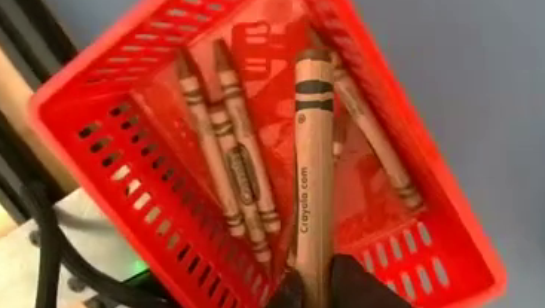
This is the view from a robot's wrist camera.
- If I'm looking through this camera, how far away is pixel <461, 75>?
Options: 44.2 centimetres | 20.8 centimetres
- 20.8 centimetres
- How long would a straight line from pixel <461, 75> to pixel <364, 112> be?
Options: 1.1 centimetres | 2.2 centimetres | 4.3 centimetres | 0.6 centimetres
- 4.3 centimetres
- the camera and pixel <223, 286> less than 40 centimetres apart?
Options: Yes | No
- Yes
